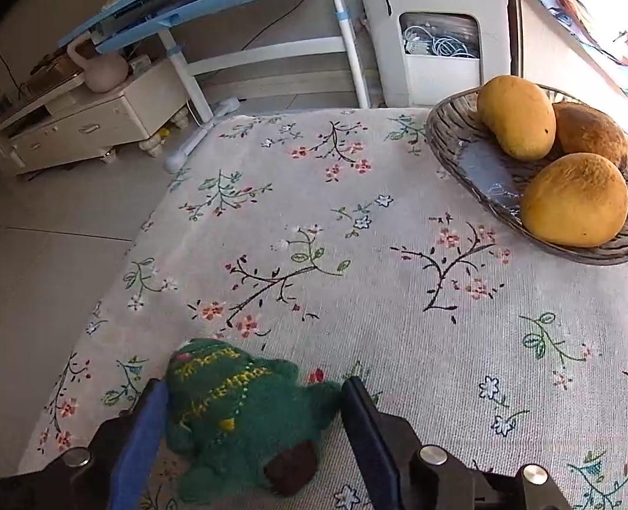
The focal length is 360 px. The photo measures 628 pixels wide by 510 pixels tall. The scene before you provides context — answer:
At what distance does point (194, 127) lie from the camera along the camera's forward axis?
1.27 meters

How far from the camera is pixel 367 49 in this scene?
881 mm

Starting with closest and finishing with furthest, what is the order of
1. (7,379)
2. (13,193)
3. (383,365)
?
(383,365) → (7,379) → (13,193)

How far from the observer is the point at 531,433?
0.324ft

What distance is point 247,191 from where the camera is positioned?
210mm

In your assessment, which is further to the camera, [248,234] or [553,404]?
[248,234]

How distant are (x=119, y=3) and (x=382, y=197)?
82.5 centimetres

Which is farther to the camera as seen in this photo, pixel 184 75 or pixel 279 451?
pixel 184 75

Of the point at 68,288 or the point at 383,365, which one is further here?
the point at 68,288

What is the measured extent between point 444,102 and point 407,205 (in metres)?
0.08

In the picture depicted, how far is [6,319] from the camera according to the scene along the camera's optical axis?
0.88 meters

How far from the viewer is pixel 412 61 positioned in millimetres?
818

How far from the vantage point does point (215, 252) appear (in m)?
0.18

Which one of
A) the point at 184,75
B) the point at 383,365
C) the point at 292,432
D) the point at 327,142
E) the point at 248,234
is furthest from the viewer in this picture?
the point at 184,75

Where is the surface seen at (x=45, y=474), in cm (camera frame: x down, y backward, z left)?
(4.7, -5.2, 5.7)

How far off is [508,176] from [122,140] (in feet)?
4.38

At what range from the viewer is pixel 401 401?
0.12 meters

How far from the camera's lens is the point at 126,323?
16.3cm

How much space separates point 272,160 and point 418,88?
0.81 metres

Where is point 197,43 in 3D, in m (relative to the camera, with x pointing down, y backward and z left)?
(-0.790, -1.122, 0.388)

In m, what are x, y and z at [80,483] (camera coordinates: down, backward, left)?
(0.049, -0.055, 0.049)

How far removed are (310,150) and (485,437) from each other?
7.21 inches

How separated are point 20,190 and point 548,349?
2.32m
